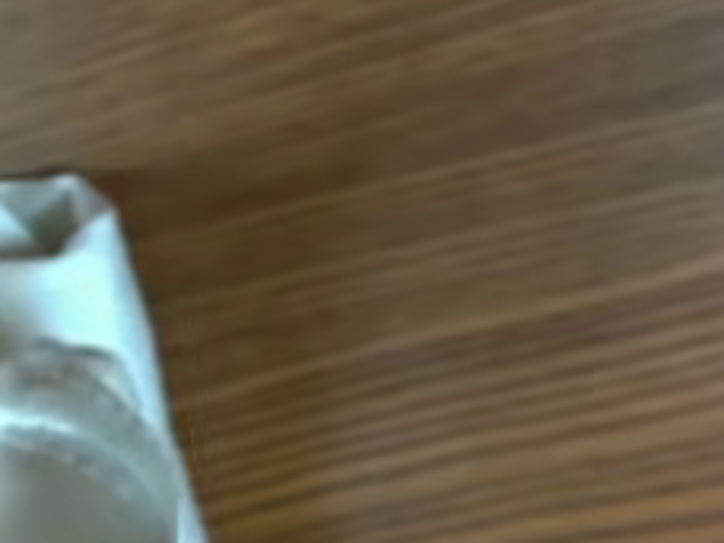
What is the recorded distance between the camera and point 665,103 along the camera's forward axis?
0.17 meters

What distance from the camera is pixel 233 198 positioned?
17.7cm

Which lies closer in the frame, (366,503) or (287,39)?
(287,39)

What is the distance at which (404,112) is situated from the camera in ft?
0.56

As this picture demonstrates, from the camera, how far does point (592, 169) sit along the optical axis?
17.6 cm

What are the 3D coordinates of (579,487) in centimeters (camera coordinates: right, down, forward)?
(4.0, 4.1, 20.6)

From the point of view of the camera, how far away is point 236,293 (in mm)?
186

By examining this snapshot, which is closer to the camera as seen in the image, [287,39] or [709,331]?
[287,39]

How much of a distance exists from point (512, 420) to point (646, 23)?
0.247 feet

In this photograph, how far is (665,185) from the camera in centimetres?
17.8

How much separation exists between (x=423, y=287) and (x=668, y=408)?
50 millimetres

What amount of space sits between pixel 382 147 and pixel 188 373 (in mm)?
57

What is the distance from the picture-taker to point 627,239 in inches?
7.16

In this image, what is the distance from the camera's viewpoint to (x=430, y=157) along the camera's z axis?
0.571ft

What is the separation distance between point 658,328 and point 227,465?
0.273 ft

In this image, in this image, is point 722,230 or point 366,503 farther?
point 366,503

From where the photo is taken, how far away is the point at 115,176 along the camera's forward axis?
0.17 meters

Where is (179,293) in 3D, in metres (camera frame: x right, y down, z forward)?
(-0.034, 0.004, 0.185)

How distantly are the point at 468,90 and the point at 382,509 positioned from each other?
0.285ft

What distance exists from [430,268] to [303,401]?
3.6 cm

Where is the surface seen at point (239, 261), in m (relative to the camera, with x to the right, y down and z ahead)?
(-0.022, -0.002, 0.183)
